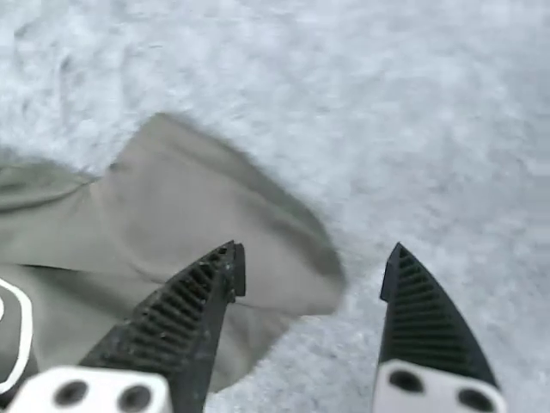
camera depth of the spot at pixel <431, 344> (millimeters): 86
line length the spot at pixel <215, 145> to the spot at pixel <97, 258> (millimeters): 101
measured depth of the spot at pixel <215, 145> (millimeters): 208
more remote of the spot at pixel <97, 258> and the spot at pixel <140, 354>: spot at pixel <97, 258>
